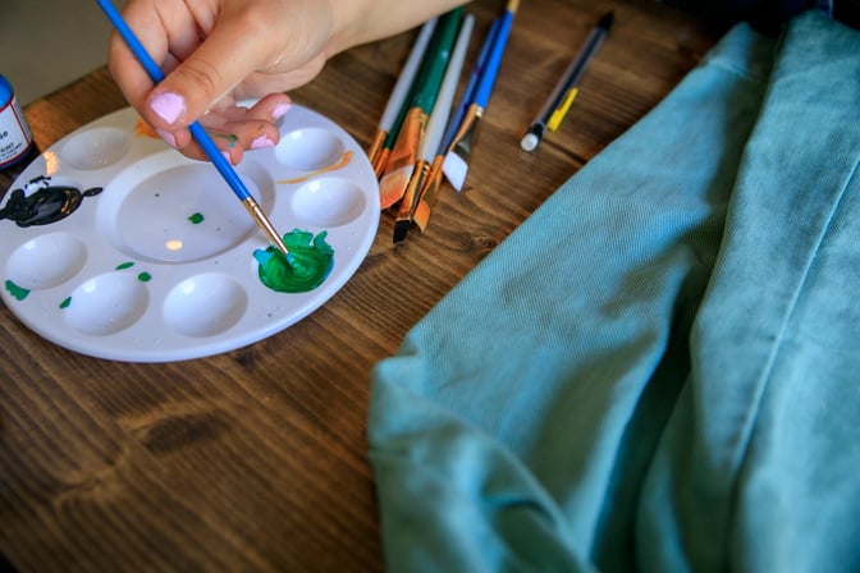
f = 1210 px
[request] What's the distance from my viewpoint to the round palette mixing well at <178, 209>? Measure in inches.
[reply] 22.1 inches.
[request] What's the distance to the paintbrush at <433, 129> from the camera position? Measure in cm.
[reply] 58.2 centimeters.
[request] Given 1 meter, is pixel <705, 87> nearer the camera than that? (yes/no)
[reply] Yes.
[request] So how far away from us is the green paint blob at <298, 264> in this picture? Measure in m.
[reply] 0.527 meters.
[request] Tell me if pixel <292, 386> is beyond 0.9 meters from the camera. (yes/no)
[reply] No.
